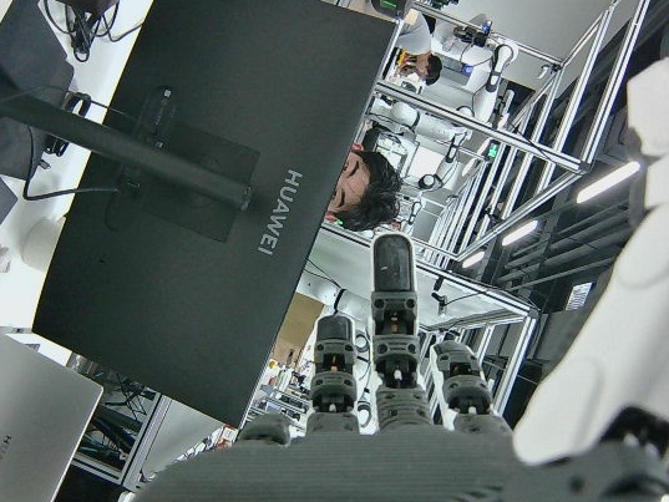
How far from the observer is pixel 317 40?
0.718 m

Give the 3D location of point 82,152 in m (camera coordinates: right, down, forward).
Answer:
(-0.387, -0.151, 0.899)

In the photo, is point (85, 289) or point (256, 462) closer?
point (256, 462)

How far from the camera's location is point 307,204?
69.9cm

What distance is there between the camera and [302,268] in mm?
700

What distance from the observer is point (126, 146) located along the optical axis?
0.644m

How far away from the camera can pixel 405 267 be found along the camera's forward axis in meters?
0.248

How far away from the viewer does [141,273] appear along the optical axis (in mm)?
726

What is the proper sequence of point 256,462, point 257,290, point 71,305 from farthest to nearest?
1. point 71,305
2. point 257,290
3. point 256,462

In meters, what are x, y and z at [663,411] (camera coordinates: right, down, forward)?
(0.052, 0.025, 0.089)

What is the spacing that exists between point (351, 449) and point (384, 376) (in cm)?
11.2

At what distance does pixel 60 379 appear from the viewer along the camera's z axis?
81.5cm

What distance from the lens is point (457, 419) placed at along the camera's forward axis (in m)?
0.207

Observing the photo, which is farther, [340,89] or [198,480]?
[340,89]

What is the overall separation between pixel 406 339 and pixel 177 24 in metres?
0.662

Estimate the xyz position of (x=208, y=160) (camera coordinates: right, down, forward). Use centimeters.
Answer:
(-15.6, -11.3, 72.4)

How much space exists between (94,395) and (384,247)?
2.219ft

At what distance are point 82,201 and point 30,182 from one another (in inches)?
4.83

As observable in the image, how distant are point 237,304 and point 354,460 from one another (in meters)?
0.603

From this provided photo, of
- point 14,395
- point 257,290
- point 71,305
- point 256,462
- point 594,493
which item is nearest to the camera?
point 594,493

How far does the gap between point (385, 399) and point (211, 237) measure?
0.531m

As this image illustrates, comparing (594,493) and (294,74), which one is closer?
(594,493)

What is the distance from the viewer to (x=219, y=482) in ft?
0.338
